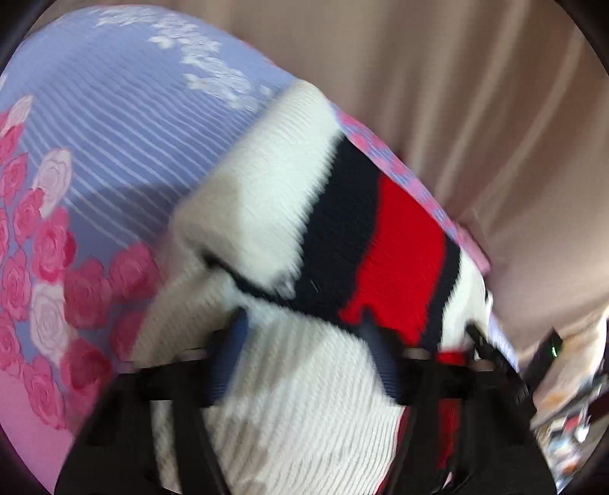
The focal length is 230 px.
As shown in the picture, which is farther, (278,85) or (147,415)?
(278,85)

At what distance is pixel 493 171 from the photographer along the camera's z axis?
0.254 m

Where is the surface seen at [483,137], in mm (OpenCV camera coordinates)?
(246, -151, 224)

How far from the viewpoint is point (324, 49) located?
21.1 centimetres

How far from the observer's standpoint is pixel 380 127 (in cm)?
30.1

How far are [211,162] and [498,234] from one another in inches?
18.66

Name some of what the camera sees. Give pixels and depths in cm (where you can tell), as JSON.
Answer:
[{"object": "knitted sweater", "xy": [312, 213]}, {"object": "floral bedspread", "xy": [99, 145]}, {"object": "beige curtain", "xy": [457, 95], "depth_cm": 19.8}]

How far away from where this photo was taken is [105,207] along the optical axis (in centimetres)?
8.2

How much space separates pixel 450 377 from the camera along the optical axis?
2.53 inches

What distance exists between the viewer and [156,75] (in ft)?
0.328

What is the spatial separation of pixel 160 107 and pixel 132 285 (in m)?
0.104

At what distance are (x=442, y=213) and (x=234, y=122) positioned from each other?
0.356 metres

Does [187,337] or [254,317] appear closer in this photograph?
[187,337]

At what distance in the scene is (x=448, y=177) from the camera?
1.043ft

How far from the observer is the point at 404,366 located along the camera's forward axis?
0.237 ft

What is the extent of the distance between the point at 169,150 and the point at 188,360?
0.106 meters

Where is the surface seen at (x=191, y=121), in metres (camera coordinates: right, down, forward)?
(-0.068, -0.076, 0.115)

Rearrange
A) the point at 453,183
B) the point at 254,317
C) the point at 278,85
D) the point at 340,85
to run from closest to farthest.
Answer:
the point at 254,317 → the point at 278,85 → the point at 340,85 → the point at 453,183
